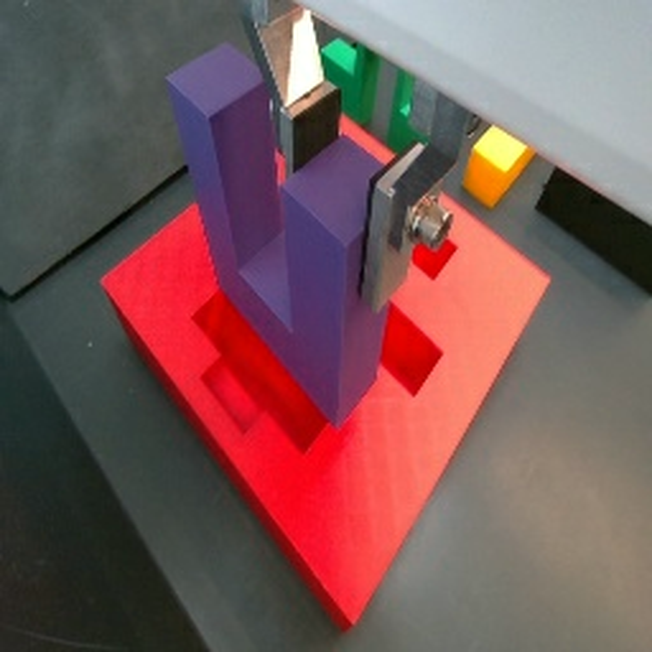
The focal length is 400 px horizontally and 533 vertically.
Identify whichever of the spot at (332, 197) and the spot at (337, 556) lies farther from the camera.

The spot at (337, 556) is more distant.

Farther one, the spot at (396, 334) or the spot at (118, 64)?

the spot at (118, 64)

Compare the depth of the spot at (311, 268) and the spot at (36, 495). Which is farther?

The spot at (36, 495), it's more distant.

